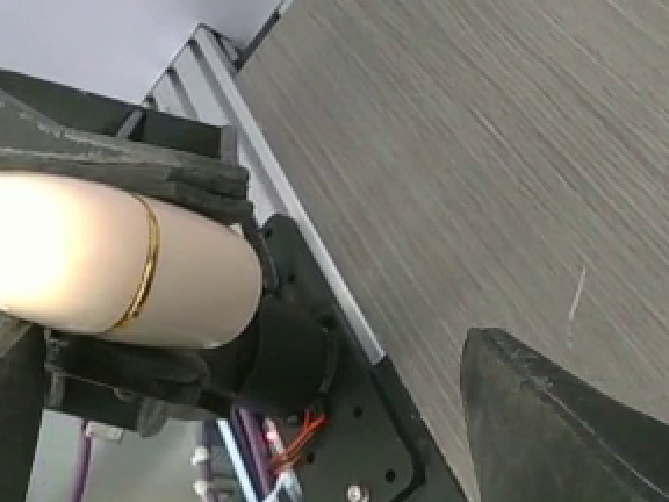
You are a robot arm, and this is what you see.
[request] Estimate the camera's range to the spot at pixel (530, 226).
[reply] About 44.1 centimetres.
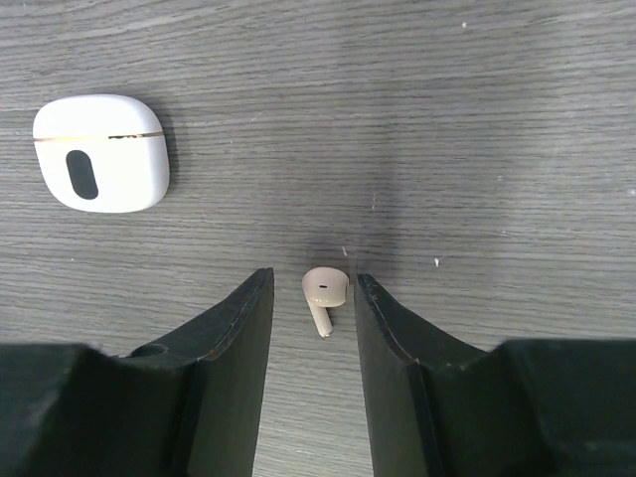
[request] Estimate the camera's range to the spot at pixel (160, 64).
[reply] About 14.7 centimetres.
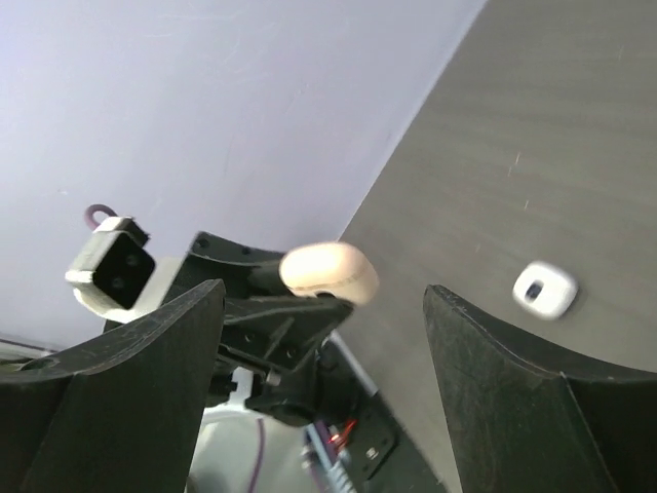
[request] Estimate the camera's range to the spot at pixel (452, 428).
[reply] About 11.6 centimetres.
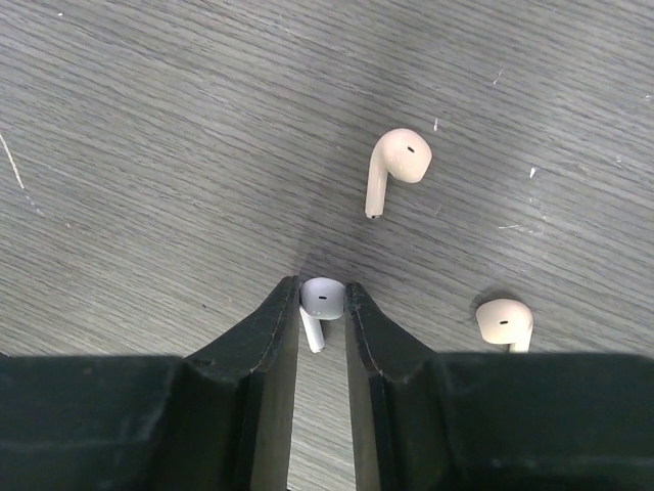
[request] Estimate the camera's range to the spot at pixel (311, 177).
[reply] About 14.1 centimetres.
